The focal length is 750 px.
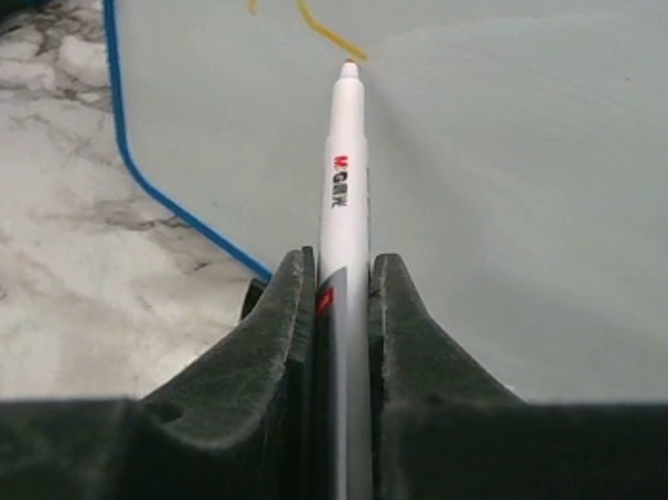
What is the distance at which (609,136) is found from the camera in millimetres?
160

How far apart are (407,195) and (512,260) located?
35 mm

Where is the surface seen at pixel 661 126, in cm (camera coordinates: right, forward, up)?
(6.9, 15.1, 2.6)

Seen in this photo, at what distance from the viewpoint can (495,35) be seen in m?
0.164

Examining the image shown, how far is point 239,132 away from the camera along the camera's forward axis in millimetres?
249

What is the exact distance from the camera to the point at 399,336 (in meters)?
0.102

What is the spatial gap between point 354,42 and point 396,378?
0.126m

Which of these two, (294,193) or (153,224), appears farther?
(153,224)

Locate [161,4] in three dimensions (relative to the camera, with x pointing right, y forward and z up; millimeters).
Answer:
(-55, 235, 78)

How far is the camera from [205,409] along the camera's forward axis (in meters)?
0.079

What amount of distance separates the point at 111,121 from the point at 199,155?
0.094 metres

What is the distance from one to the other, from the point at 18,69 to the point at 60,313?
0.421 feet

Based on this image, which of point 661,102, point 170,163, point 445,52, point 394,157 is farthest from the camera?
point 170,163

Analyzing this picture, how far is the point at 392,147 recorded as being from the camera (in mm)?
206

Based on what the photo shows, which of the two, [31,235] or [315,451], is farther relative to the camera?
[31,235]

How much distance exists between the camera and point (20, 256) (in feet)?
1.077

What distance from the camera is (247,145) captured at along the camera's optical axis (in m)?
0.251

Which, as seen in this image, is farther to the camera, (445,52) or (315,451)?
(445,52)

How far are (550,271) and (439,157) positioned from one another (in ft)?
0.138

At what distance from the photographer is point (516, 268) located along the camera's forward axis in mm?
202

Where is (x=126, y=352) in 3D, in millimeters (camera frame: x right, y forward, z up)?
(-82, 308, -40)

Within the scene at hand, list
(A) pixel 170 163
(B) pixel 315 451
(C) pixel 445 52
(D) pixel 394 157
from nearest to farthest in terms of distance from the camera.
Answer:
(B) pixel 315 451
(C) pixel 445 52
(D) pixel 394 157
(A) pixel 170 163

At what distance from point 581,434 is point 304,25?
182mm
